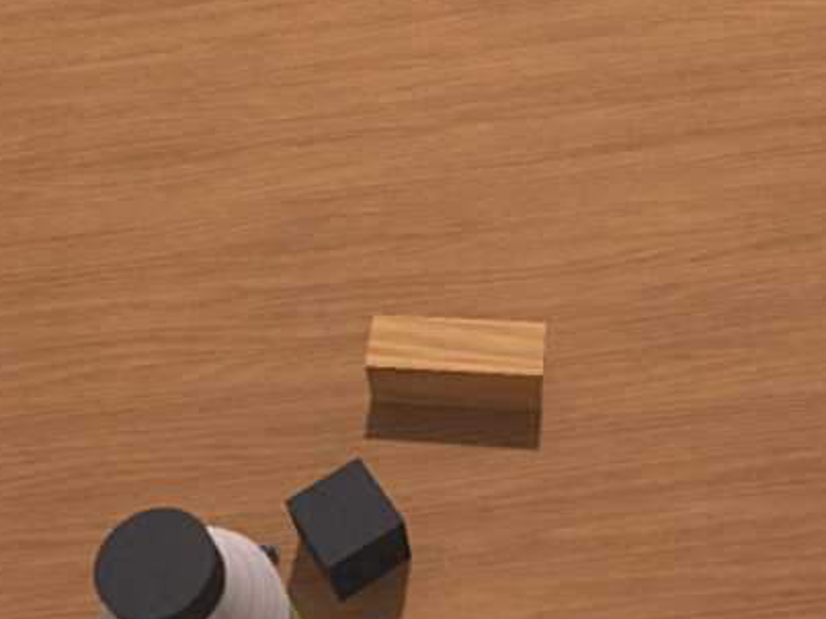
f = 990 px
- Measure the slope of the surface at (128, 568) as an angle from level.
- Around 0 degrees.
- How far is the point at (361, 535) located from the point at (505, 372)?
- Around 8.4 cm.
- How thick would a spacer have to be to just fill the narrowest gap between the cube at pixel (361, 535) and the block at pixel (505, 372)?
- Around 4.2 cm.
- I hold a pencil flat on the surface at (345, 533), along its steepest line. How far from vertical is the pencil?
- Around 90 degrees.
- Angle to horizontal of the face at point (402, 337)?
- Around 0 degrees.
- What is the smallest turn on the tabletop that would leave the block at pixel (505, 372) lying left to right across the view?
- Around 7 degrees.
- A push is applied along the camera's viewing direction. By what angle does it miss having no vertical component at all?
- Around 52 degrees.
